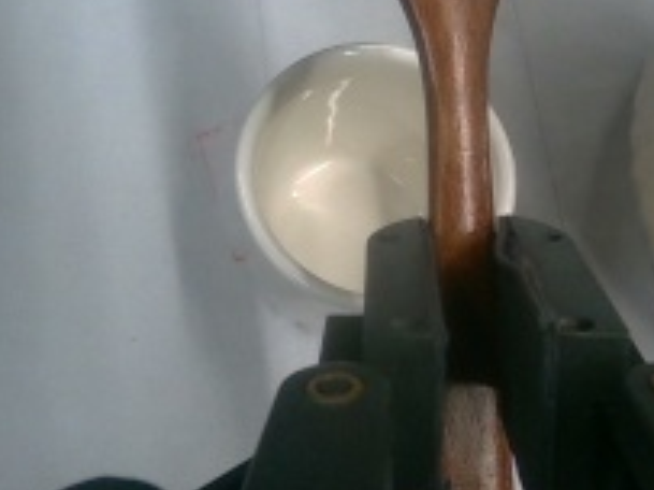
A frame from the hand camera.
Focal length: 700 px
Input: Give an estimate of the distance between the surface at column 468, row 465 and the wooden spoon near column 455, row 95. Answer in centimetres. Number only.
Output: 4.9
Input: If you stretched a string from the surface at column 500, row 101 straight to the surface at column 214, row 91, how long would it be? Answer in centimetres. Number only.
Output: 9.7
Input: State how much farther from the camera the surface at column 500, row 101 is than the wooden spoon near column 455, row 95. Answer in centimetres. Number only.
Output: 14.6
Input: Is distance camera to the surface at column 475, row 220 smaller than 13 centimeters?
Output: yes
